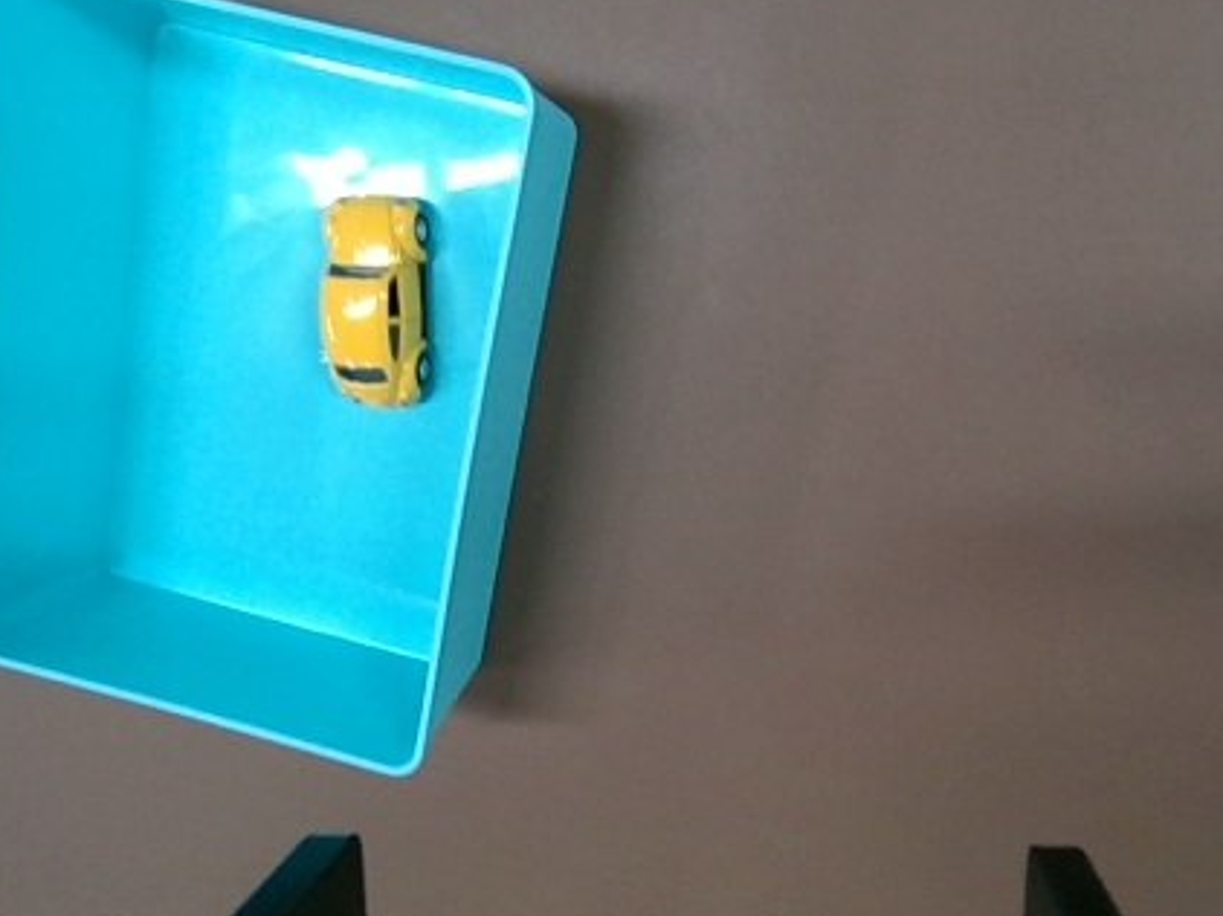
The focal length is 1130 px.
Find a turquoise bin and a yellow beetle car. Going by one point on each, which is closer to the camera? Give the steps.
Turquoise bin: at (201, 537), depth ≈ 61.5 cm
Yellow beetle car: at (375, 340), depth ≈ 54.4 cm
Comparison: 54.4 < 61.5
Answer: yellow beetle car
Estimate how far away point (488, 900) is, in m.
0.648
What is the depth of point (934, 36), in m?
0.518
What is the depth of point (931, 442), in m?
0.560
